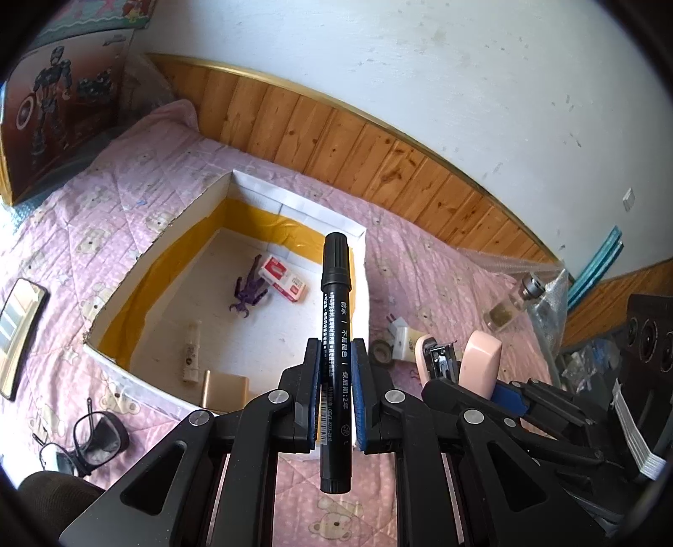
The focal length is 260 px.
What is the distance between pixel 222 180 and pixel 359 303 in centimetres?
24.3

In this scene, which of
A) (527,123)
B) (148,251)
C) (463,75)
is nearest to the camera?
(148,251)

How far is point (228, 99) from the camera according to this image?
53.2 centimetres

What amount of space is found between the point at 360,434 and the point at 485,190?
2.632ft

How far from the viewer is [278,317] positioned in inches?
13.98

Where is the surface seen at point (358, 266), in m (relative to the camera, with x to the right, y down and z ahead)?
(0.034, -0.017, 0.344)

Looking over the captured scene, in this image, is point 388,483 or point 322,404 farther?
point 388,483

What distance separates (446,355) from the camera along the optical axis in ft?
0.418

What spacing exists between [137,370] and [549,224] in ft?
3.740

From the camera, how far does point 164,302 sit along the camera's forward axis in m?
0.275

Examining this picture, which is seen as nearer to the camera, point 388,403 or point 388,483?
point 388,403

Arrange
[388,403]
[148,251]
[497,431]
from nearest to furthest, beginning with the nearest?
[497,431] < [388,403] < [148,251]

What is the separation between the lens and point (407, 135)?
0.585 metres

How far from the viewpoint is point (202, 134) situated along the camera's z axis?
59.8 cm

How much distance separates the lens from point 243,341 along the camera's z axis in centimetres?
30.9

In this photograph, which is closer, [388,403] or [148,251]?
[388,403]

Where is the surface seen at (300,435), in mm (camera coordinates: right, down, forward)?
(-10, 46, 67)

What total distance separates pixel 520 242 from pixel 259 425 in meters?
0.989

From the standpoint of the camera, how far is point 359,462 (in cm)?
26.1

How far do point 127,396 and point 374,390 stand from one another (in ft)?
0.902

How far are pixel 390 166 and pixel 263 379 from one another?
0.606 meters

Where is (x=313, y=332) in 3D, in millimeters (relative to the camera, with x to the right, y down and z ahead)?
(-27, 76, 366)

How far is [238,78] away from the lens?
0.488 m
